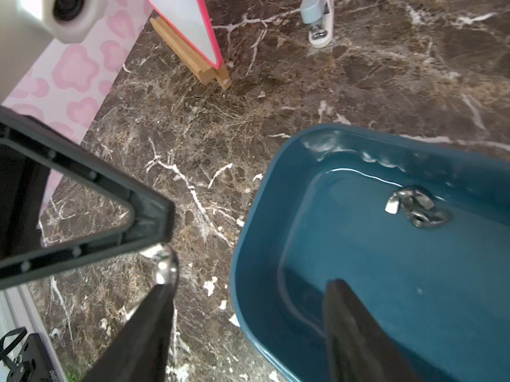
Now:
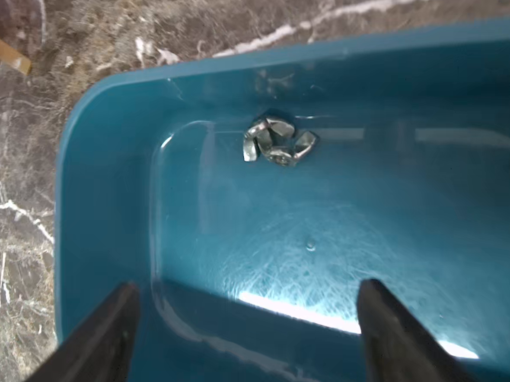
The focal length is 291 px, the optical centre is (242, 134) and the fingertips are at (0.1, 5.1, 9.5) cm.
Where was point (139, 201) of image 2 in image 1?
[295, 205]
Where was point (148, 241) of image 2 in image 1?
[286, 236]
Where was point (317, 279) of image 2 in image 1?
[418, 315]
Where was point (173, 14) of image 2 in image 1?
[357, 96]
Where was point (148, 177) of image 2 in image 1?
[303, 192]
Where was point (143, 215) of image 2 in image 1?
[289, 216]
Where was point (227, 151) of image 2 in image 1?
[374, 199]
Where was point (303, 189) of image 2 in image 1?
[427, 249]
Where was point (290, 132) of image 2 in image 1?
[429, 205]
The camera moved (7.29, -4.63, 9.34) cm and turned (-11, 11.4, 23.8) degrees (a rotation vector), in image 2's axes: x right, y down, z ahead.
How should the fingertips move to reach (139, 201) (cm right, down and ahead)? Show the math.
Match in image 1: (295, 205)
Lens distortion: small
With the camera's turn undone = (295, 205) rotated by (11, -11.4, -23.8) degrees = (249, 134)
Shift in x = 249 - 139 = 110 px
Pixels from centre = 249 - 242 = 7 px
Depth = (focal length * move right - pixels from centre * move ahead) / shift = (291 * 7.29 - 7 * 9.34) / 110 = (2121.39 - 65.38) / 110 = 2056.01 / 110 = 18.7 cm
Right of the camera ~ -6.6 cm
Down from the camera ~ 4.0 cm
From the fingertips = (right, down, depth) - fingertips = (-6.6, 4.0, 18.7) - (0.1, 5.1, 9.5) = (-6.7, -1.1, 9.2) cm
If I closed now, would that point be between the fingertips? no
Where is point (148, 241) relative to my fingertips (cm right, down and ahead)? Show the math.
Match in image 1: (286, 236)
Lens distortion: small
With the camera's turn undone = (286, 236) rotated by (11, -11.4, -23.8) degrees = (253, 163)
Shift in x = 253 - 148 = 105 px
Pixels from centre = 253 - 242 = 11 px
Depth = (focal length * move right - pixels from centre * move ahead) / shift = (291 * 7.29 - 11 * 9.34) / 105 = (2121.39 - 102.74) / 105 = 2018.65 / 105 = 19.2 cm
Right of the camera ~ -6.2 cm
Down from the camera ~ 6.6 cm
From the fingertips = (right, down, depth) - fingertips = (-6.2, 6.6, 19.2) - (0.1, 5.1, 9.5) = (-6.3, 1.5, 9.7) cm
If I closed now, would that point be between the fingertips? no
